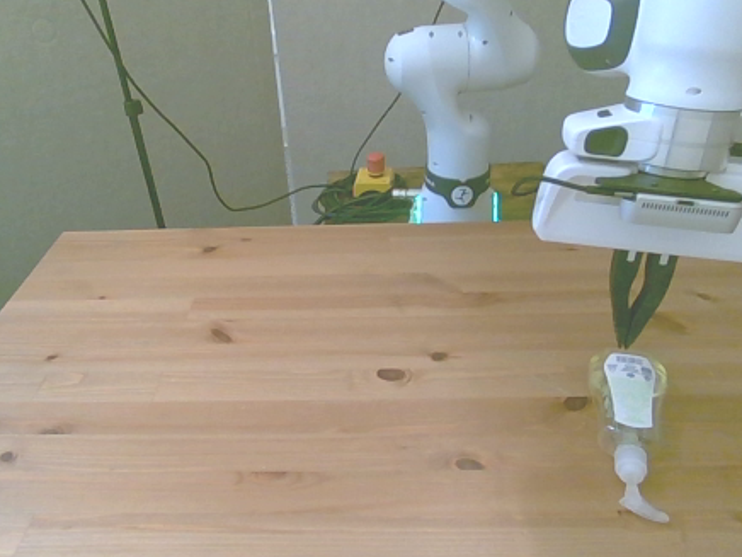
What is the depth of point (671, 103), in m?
0.497
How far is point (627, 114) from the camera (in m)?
0.530
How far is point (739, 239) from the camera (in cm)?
55.0
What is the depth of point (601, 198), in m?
0.557
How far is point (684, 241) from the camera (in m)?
0.557
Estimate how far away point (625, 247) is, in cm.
57.6
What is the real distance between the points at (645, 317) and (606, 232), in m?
0.093
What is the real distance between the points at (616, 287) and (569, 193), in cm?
10.3
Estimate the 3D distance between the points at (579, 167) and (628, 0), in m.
0.129
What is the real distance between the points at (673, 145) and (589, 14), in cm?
13.2
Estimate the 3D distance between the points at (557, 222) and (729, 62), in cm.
16.9
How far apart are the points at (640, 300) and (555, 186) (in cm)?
13.5
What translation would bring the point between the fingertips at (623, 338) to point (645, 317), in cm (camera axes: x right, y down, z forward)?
1.0, -2.0, -2.3
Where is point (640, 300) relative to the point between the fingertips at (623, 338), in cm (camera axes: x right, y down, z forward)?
0.4, -3.6, -2.9
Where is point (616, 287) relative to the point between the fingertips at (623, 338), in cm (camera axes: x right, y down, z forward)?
-1.6, -4.8, -2.5
